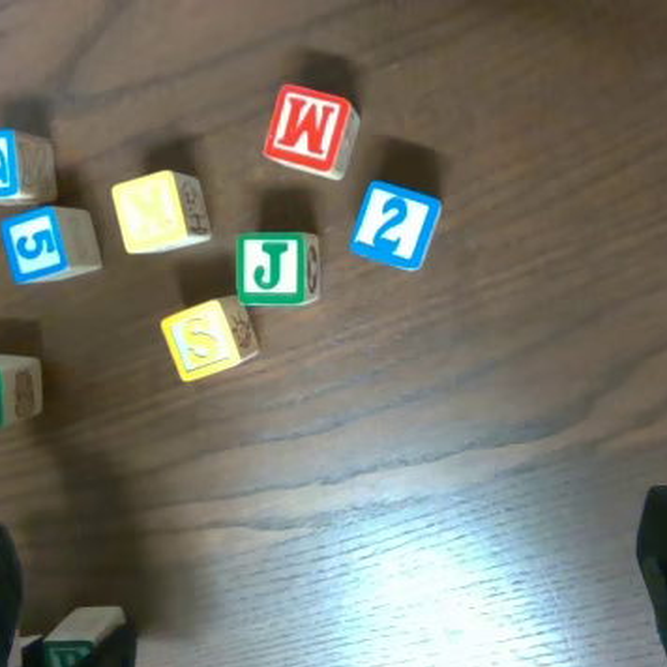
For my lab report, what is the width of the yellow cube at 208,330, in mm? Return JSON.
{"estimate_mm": 38}
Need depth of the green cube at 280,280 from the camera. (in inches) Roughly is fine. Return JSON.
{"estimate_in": 10}
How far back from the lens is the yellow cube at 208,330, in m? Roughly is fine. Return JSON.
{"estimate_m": 0.27}
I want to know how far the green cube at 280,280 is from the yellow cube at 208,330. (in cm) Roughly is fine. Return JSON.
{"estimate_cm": 4}
